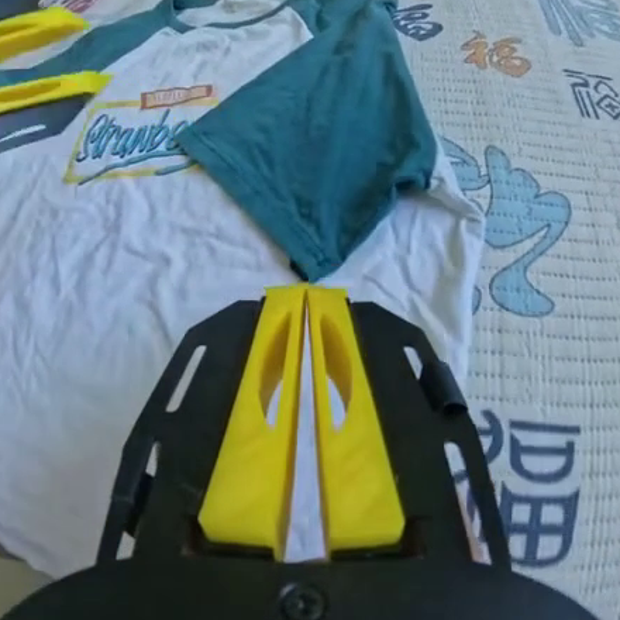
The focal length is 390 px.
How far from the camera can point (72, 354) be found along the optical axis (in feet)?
1.08

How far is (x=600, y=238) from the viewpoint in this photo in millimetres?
280

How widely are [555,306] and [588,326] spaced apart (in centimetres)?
3.1

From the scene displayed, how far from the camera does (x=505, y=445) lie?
0.25 m

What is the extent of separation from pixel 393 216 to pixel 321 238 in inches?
2.47

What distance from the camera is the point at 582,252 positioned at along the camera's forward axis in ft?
0.92

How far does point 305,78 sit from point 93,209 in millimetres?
272

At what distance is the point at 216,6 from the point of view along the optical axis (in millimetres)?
496

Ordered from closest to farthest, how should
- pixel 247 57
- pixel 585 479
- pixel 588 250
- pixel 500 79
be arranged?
1. pixel 585 479
2. pixel 588 250
3. pixel 500 79
4. pixel 247 57

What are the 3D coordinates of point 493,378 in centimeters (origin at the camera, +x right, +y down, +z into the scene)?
(13.1, 4.9, 26.2)

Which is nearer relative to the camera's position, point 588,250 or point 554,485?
point 554,485

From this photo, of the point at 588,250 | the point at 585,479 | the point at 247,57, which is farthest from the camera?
the point at 247,57

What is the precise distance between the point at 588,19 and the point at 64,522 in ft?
2.78

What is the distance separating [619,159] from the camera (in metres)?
0.30

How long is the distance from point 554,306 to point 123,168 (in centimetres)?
44.6

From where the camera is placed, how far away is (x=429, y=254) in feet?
0.99

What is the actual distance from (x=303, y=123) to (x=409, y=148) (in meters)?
0.11

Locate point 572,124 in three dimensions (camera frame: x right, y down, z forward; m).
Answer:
(0.266, -0.185, 0.320)

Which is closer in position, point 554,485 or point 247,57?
point 554,485

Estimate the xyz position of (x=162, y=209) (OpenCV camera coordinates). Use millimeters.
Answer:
(-145, -98, 364)

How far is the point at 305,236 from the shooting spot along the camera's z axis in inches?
12.80

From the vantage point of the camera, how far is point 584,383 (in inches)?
9.75

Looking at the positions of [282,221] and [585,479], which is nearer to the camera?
[585,479]
